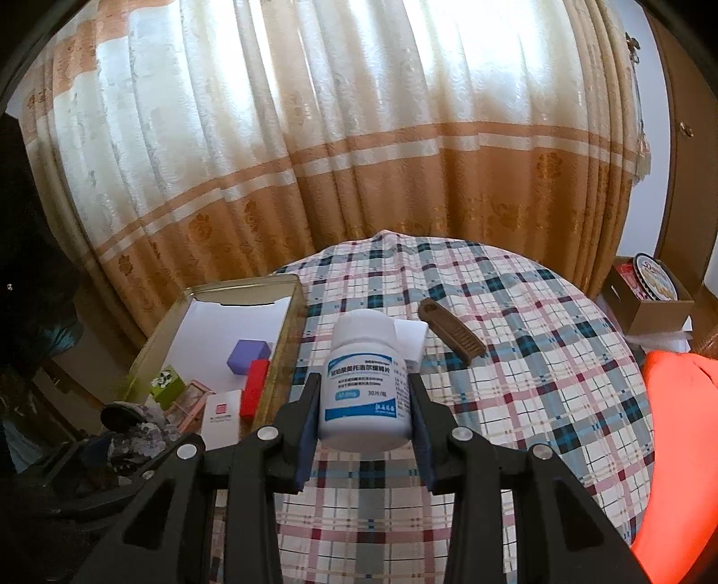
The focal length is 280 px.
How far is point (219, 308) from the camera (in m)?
0.371
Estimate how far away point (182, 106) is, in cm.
44.6
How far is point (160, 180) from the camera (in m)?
0.513
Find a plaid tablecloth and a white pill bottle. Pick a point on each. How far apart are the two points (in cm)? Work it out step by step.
Plaid tablecloth: at (539, 360), depth ~ 22.6 cm
White pill bottle: at (365, 382), depth ~ 9.3 cm
Difference across the image ~ 17.4 cm
Depth difference = 22.6 - 9.3 = 13.3 cm
Distance = sqrt(difference across the image**2 + depth difference**2) = sqrt(17.4**2 + 13.3**2) = 21.9 cm
